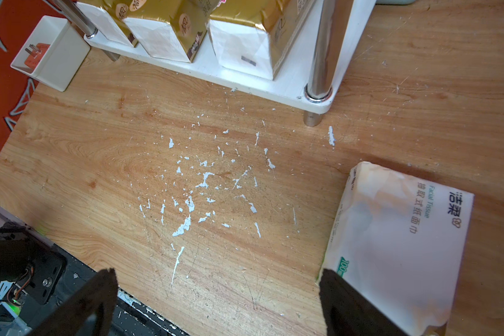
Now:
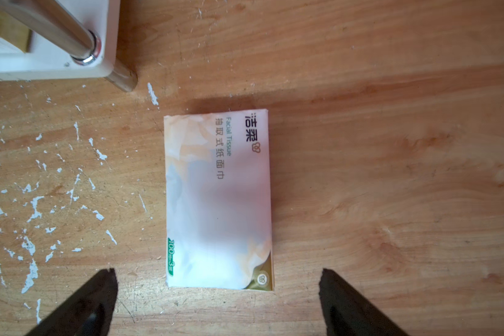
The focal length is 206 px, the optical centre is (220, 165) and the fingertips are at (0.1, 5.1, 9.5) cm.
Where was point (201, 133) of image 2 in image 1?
[402, 188]
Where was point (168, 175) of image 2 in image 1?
[354, 207]
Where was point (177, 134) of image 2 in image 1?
[375, 180]
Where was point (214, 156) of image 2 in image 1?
[410, 212]
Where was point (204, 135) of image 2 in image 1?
[405, 191]
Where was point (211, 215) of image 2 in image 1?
[394, 259]
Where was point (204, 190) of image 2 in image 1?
[393, 236]
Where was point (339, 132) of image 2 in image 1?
out of view
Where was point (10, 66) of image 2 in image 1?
[255, 84]
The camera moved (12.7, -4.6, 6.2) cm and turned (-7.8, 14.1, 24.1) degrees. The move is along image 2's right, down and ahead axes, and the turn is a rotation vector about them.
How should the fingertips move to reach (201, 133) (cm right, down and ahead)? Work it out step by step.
In image 1: (402, 188)
Lens distortion: small
Corrected for the turn = (402, 188) rotated by (7.8, -14.1, -24.1) degrees = (319, 103)
Shift in x = 319 - 201 = 118 px
Pixels from centre = 319 - 220 = 99 px
Depth = (focal length * move right - pixels from centre * move ahead) / shift = (206 * 12.7 - 99 * 6.2) / 118 = (2616.2 - 613.8) / 118 = 2002.4 / 118 = 17.0 cm
Right of the camera = (x - centre x) * depth / focal length = (201 - 220) * 17.0 / 206 = -1.6 cm
Down from the camera = (y - centre y) * depth / focal length = (133 - 165) * 17.0 / 206 = -2.6 cm
From the fingertips = (right, down, depth) - fingertips = (-1.6, -2.6, 17.0) - (0.1, 5.1, 9.5) = (-1.7, -7.7, 7.5) cm
Would the fingertips close on that exact spot? no
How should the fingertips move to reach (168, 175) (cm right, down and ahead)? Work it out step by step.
In image 1: (354, 207)
Lens distortion: small
Corrected for the turn = (354, 207) rotated by (7.8, -14.1, -24.1) degrees = (291, 134)
Shift in x = 291 - 168 = 123 px
Pixels from centre = 291 - 220 = 71 px
Depth = (focal length * move right - pixels from centre * move ahead) / shift = (206 * 12.7 - 71 * 6.2) / 123 = (2616.2 - 440.2) / 123 = 2176 / 123 = 17.7 cm
Right of the camera = (x - centre x) * depth / focal length = (168 - 220) * 17.7 / 206 = -4.5 cm
Down from the camera = (y - centre y) * depth / focal length = (175 - 165) * 17.7 / 206 = 0.9 cm
From the fingertips = (right, down, depth) - fingertips = (-4.5, 0.9, 17.7) - (0.1, 5.1, 9.5) = (-4.6, -4.2, 8.2) cm
Would the fingertips close on that exact spot? no
